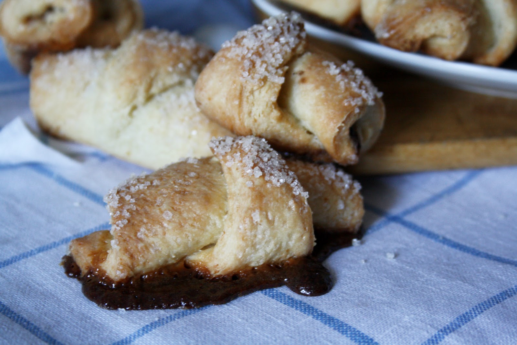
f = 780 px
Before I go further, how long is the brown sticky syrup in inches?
3.1 in
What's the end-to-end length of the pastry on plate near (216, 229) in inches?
3.4 in
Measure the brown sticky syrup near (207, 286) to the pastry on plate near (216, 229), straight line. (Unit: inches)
0.6 in
